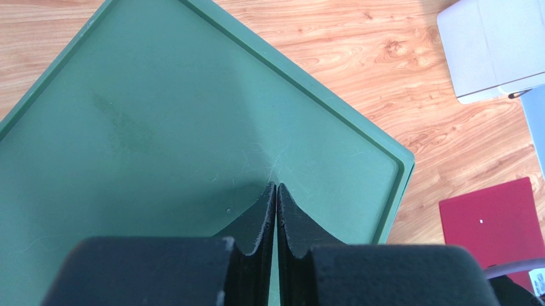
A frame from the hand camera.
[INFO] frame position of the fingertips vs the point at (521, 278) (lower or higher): higher
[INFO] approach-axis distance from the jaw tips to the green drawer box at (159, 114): 1.9 cm
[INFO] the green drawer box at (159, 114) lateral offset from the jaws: 5.6 cm to the left
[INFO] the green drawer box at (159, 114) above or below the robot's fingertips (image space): above
